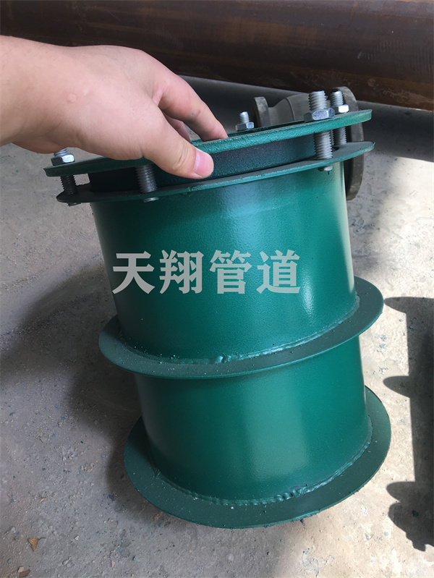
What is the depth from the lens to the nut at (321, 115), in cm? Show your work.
Opposite edges: (303, 117), (334, 112)
Actual size parallel to the image plane ≈ 2.1 cm
Size in pixels = √((334 - 303)² + (117 - 112)²) = 31 px
Focal length ≈ 480 px
Distance = focal length × actual size / size in pixels = 480 × 2.1 / 31 = 32.5 cm
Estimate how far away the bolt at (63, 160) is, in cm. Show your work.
Opposite edges: (58, 151), (76, 192)
Actual size parallel to the image plane ≈ 3.8 cm
Size in pixels = √((76 - 58)² + (192 - 151)²) = 45 px
Distance = focal length × actual size / size in pixels = 480 × 3.8 / 45 = 40.5 cm
